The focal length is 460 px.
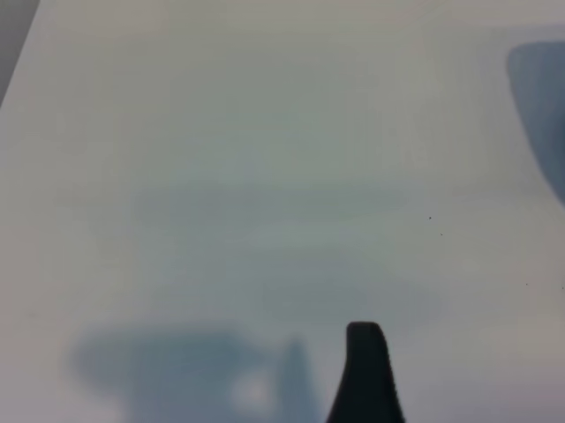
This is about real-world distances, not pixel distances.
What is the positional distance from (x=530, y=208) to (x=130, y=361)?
283 mm

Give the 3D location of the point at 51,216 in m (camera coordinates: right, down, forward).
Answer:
(-0.166, 0.012, 0.322)

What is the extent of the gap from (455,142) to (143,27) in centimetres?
29.4

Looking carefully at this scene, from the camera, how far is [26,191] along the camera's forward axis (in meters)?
0.332

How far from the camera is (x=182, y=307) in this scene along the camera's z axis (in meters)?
0.287

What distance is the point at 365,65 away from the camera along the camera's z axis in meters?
0.401

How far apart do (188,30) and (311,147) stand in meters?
0.173

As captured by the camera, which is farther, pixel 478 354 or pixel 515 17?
pixel 515 17

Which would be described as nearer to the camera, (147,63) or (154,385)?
(154,385)

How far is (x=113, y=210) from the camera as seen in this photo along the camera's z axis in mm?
324

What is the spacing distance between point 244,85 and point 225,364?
227mm

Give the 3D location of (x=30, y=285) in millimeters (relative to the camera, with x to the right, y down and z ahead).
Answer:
(-166, 55, 296)

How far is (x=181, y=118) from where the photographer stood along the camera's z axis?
0.367 meters

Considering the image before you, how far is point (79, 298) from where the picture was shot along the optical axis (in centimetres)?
29.1

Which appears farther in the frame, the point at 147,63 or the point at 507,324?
the point at 147,63

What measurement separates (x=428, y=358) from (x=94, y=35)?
38.4cm

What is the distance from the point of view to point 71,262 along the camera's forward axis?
0.304 m

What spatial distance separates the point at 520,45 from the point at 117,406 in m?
0.432

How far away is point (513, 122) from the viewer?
36.9cm

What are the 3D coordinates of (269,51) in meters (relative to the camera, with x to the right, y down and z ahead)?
(-0.016, -0.133, 0.408)

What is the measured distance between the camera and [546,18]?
0.439 meters
